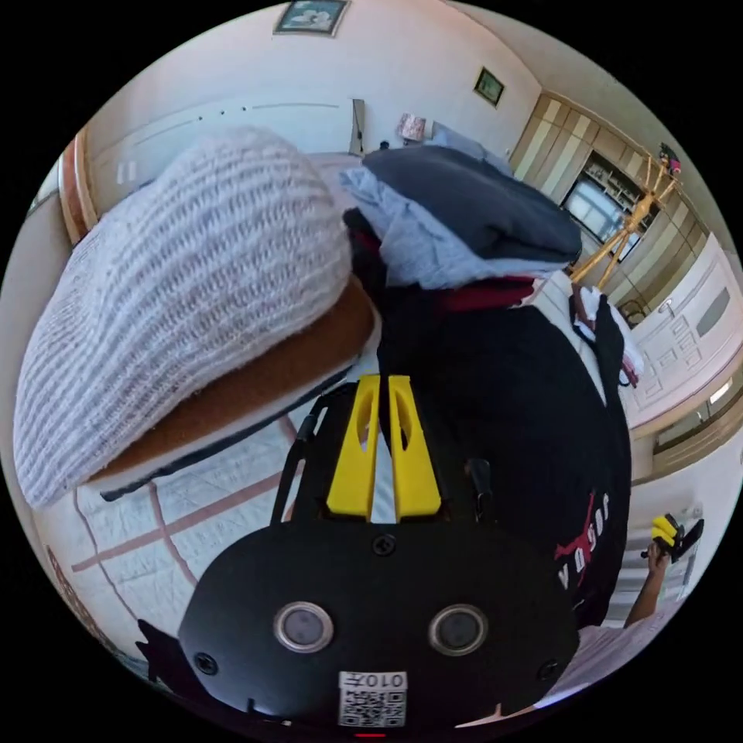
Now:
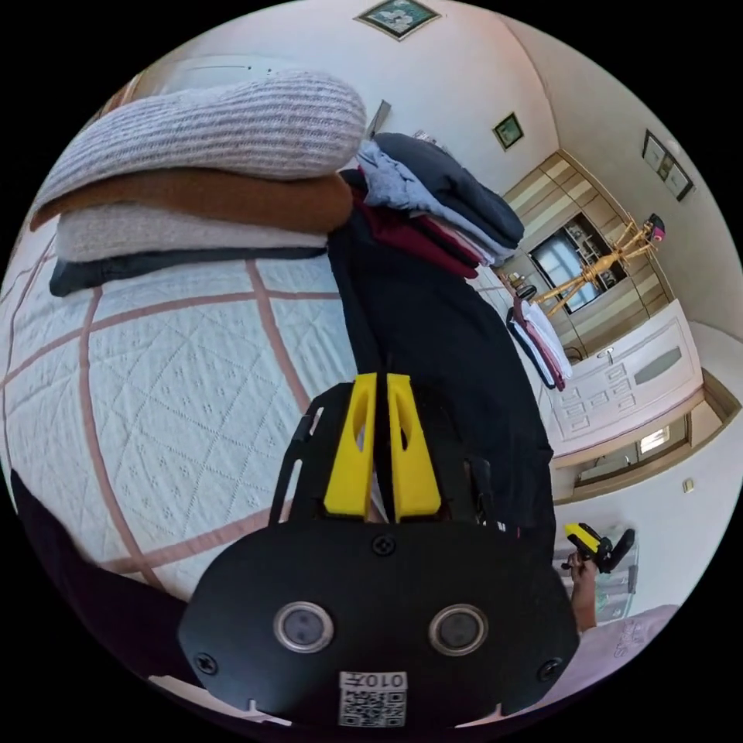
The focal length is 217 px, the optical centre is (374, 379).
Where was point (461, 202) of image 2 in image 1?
[513, 242]
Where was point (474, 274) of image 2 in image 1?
[530, 291]
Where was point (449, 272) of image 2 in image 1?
[502, 306]
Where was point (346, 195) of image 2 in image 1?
[360, 303]
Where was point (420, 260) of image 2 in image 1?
[470, 313]
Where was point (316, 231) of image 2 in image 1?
[340, 360]
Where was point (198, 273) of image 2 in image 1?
[236, 454]
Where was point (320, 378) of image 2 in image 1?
hidden
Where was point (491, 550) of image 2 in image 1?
on the gripper
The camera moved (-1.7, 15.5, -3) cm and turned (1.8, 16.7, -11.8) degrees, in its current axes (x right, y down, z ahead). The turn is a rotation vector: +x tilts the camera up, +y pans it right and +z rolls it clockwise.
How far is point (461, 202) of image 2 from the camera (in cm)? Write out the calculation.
Same point in image 1: (513, 242)
Lens distortion: too large to triangulate
Depth by eye ≈ 24.2 cm
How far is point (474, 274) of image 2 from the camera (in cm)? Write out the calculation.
Same point in image 1: (530, 291)
Lens distortion: too large to triangulate
Depth by eye ≈ 48.0 cm
